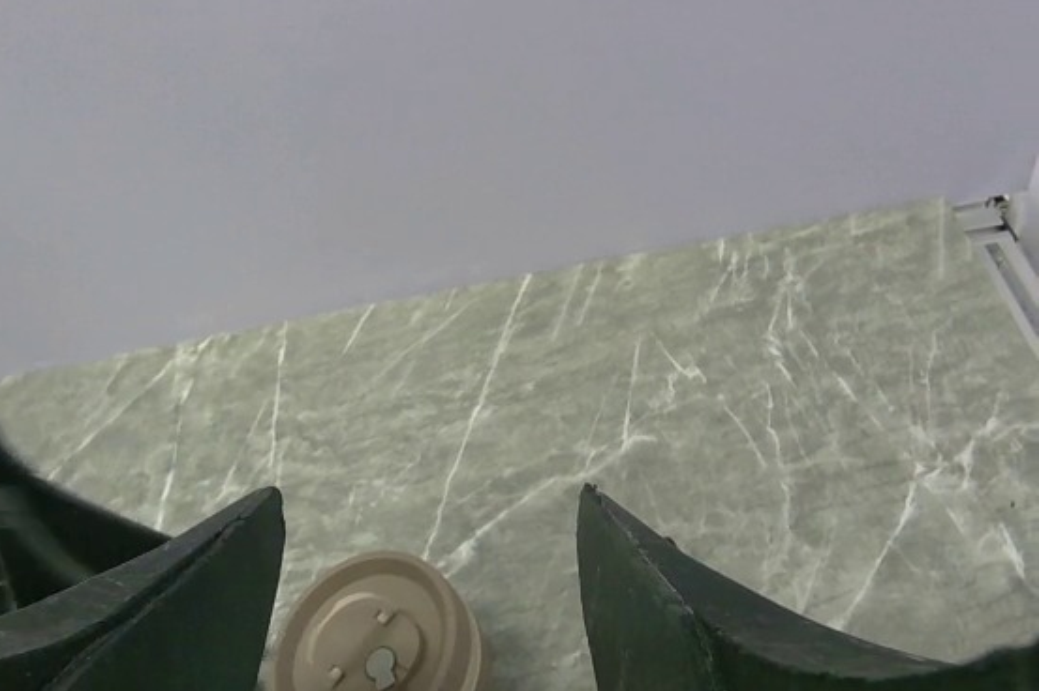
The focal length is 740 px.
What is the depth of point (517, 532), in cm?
49.2
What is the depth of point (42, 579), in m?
0.23
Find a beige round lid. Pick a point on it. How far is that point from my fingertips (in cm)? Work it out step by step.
Where the fingertips would meet: pixel (425, 508), depth ≈ 14.9 cm
Beige round lid: pixel (382, 656), depth ≈ 38.8 cm
Ahead = object depth - fingertip depth = 38.8 - 14.9 = 23.9 cm
Right of the fingertips ≈ -3.1 cm
Down from the fingertips ≈ 10.8 cm
Straight-line distance = √(ahead² + right² + down²) = √(23.9² + (-3.1)² + 10.8²) = 26.4 cm
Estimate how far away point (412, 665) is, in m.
0.38
